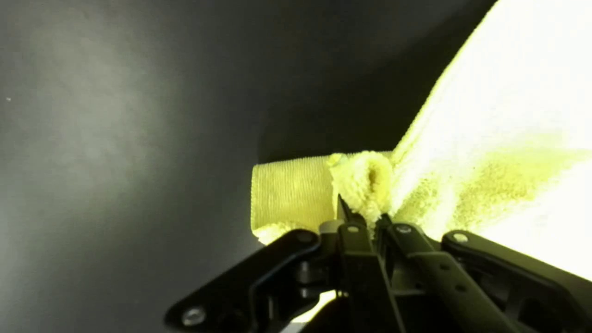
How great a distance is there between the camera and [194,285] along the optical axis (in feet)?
1.004

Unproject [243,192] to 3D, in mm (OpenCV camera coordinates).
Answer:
(-42, 19, 268)

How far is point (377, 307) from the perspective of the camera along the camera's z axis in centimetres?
8.0

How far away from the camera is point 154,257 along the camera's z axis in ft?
0.976

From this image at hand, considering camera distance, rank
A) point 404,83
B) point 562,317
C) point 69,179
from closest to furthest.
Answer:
1. point 562,317
2. point 404,83
3. point 69,179

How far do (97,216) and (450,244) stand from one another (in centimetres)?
27.8

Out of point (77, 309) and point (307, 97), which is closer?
point (307, 97)

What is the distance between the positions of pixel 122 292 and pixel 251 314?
0.279 metres

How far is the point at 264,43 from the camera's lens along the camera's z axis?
0.227 m

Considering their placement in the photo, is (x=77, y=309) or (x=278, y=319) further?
(x=77, y=309)

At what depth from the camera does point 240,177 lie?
0.264m

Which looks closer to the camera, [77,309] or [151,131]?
[151,131]

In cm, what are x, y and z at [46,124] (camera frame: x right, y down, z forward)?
(-19.1, -3.4, 25.9)

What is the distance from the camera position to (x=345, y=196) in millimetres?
157

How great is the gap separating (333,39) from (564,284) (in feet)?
0.592

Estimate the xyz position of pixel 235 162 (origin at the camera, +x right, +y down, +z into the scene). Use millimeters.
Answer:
(-47, -4, 260)

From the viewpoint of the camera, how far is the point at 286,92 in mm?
237

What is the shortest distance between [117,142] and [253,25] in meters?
0.137

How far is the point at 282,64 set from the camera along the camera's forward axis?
230 millimetres

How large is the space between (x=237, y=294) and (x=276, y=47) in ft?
0.580

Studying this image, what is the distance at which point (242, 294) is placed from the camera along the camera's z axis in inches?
3.65

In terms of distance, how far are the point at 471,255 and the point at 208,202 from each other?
20.7 cm

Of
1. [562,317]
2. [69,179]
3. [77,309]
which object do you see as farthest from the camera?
[77,309]
